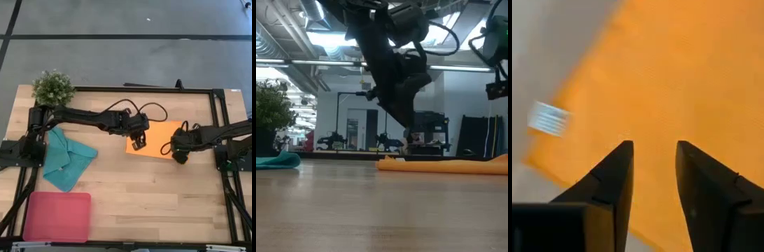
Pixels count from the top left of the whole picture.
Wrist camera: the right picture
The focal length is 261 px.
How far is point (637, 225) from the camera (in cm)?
18.3
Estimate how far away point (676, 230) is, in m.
0.18
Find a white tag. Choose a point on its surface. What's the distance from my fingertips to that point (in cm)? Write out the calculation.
Where the fingertips would meet: pixel (656, 155), depth ~ 11.0 cm
White tag: pixel (547, 118), depth ~ 20.9 cm
Ahead = object depth - fingertip depth = 20.9 - 11.0 = 9.9 cm
Right of the fingertips ~ -7.8 cm
Down from the fingertips ~ -1.2 cm
Total distance = sqrt(ahead**2 + right**2 + down**2) = sqrt(9.9**2 + (-7.8)**2 + (-1.2)**2) = 12.7 cm
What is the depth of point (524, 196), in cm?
19.9
